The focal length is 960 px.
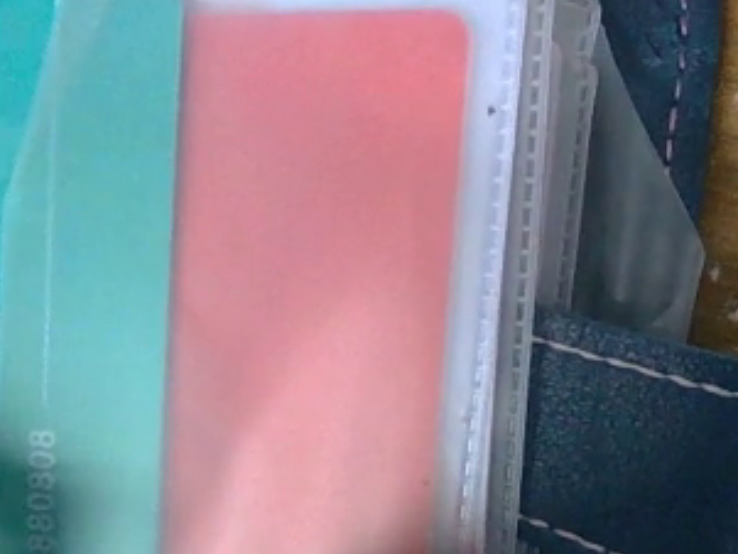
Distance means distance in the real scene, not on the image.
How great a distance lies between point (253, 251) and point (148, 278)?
0.47 inches

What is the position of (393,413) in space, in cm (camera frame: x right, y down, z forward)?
(0.2, 1.3, 8.8)

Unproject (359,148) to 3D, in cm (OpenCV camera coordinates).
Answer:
(-0.1, -1.2, 8.9)

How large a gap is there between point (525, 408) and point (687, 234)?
0.024 metres

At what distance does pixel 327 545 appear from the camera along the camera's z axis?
9.1 centimetres

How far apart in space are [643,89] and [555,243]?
0.019m

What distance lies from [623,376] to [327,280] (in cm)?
2.9

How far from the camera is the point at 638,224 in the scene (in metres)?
0.093

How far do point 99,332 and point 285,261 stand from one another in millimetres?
22

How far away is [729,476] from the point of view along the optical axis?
76 millimetres

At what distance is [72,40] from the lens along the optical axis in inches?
3.84

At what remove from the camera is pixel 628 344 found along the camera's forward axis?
81mm

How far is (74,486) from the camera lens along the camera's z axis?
0.327 feet

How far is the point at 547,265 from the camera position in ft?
0.286

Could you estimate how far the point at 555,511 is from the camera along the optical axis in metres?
0.084

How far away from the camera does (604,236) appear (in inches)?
3.70

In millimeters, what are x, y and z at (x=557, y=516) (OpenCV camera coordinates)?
(17, 21, 84)

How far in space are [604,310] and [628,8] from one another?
0.030 m
